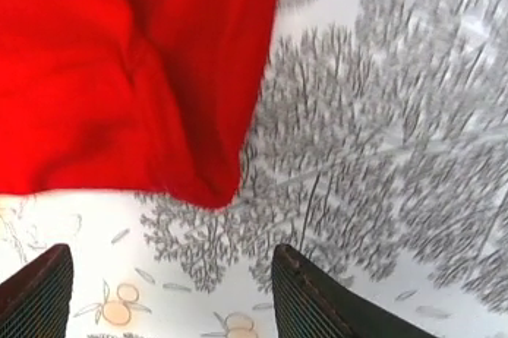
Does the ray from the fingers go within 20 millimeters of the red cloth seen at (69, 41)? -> No.
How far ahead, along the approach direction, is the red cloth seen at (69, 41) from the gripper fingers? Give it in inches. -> 2.5 inches.
